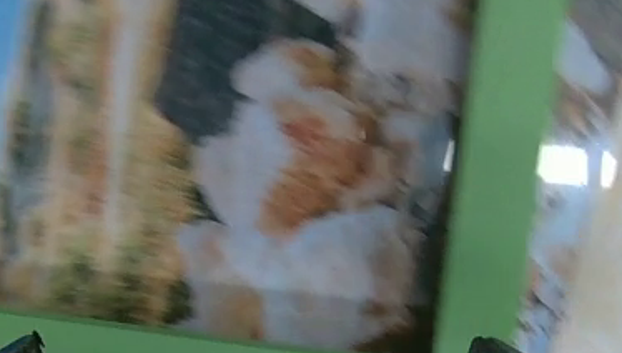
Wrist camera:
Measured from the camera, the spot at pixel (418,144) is 22 centimetres away.
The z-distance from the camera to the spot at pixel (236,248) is 23 centimetres.
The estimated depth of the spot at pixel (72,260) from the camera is 24 centimetres.
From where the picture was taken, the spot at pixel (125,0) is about 23 centimetres away.
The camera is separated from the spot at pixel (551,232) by 22 centimetres.
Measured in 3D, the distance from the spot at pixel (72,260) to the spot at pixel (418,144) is 12 centimetres.
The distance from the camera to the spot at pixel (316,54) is 22 centimetres.
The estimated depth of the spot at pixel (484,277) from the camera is 21 centimetres.
